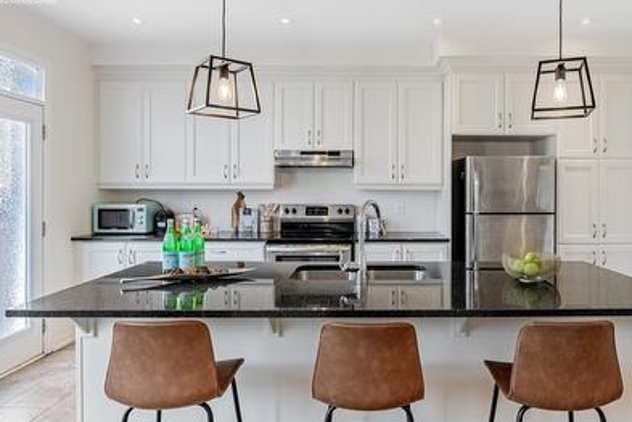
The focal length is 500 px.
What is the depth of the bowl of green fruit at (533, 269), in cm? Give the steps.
Opposite edges: (502, 263), (558, 263)
Real size ≈ 25.7 cm
Size in the image = 558 − 502 = 56 px
Depth = focal length × real size ÷ size in the image = 500 × 25.7 ÷ 56 = 229.5 cm
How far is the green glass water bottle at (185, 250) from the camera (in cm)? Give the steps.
Opposite edges: (186, 222), (186, 271)
Real size ≈ 24.2 cm
Size in the image = 271 − 222 = 49 px
Depth = focal length × real size ÷ size in the image = 500 × 24.2 ÷ 49 = 246.9 cm
